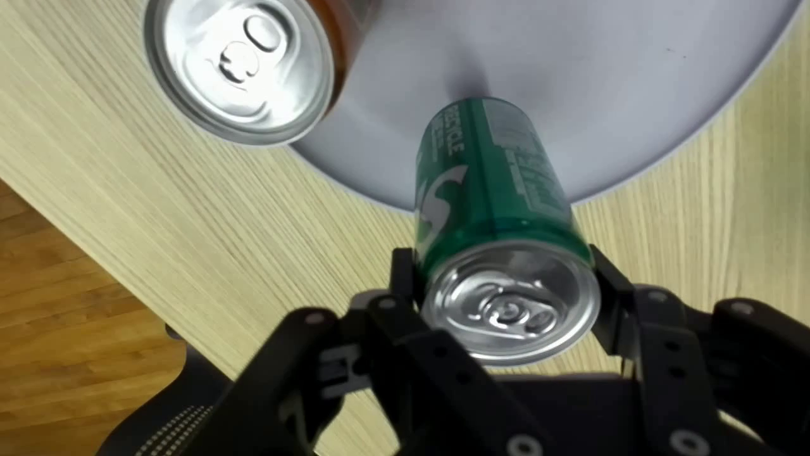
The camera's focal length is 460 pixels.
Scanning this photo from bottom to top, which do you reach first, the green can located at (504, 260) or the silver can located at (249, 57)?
the green can

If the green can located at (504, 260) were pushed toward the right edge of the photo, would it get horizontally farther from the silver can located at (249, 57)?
yes

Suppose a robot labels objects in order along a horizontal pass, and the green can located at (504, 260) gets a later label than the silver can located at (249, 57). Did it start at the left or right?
left

